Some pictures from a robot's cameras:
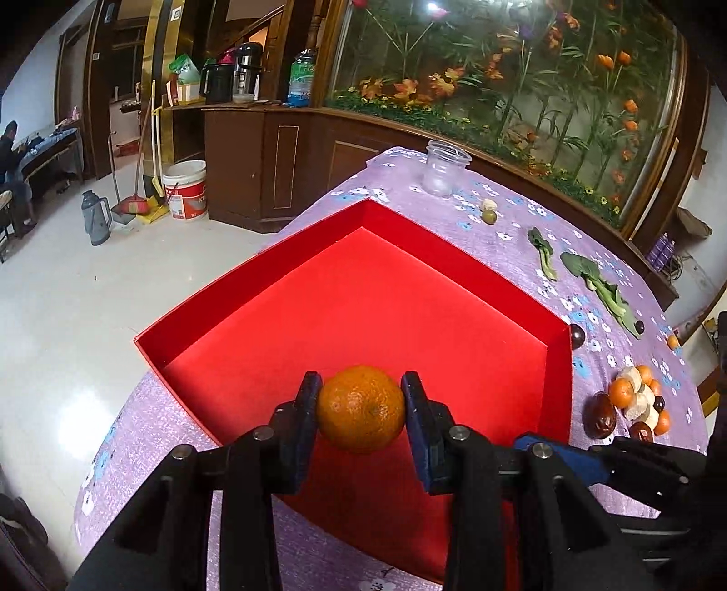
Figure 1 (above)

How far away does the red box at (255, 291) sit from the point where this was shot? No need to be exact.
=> about 182 mm
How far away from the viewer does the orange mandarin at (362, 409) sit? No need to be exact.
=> about 97 mm
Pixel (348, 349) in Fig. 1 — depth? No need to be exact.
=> about 179 mm
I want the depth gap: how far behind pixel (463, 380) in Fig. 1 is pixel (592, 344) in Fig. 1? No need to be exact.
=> about 65 mm
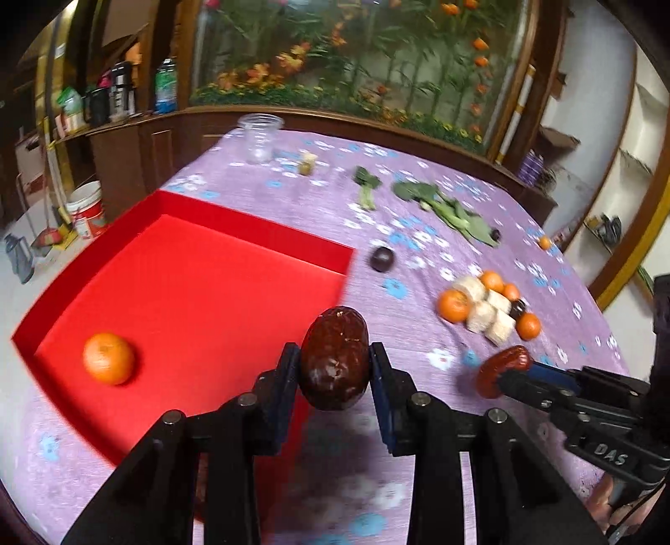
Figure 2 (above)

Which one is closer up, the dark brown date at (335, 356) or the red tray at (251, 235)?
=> the dark brown date
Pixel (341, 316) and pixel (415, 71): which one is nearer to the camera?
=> pixel (341, 316)
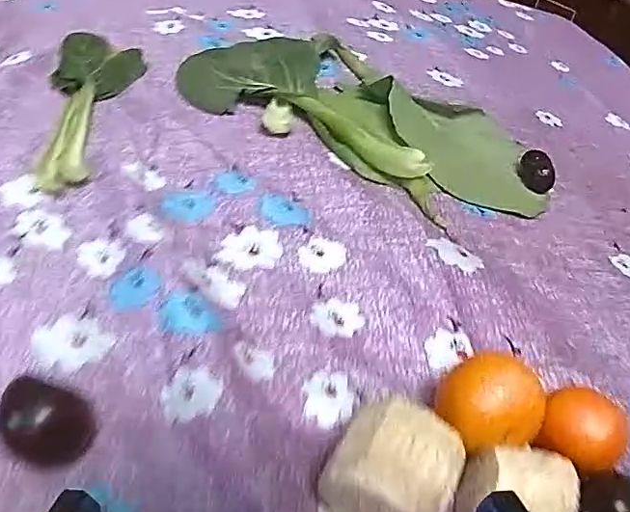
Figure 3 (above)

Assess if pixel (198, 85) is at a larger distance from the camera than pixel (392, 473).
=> yes
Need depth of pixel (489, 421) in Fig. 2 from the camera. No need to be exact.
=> about 62 mm
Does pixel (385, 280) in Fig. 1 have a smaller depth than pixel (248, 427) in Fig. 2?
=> no
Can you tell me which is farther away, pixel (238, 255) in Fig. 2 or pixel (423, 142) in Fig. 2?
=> pixel (423, 142) in Fig. 2
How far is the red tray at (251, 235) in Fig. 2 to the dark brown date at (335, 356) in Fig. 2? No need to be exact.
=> about 186 mm
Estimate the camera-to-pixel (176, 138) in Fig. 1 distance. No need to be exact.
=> about 1294 mm
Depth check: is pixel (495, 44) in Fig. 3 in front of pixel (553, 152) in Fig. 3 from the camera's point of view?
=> no
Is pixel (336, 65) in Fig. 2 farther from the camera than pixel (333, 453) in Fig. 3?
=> yes
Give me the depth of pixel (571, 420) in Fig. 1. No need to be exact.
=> about 138 mm
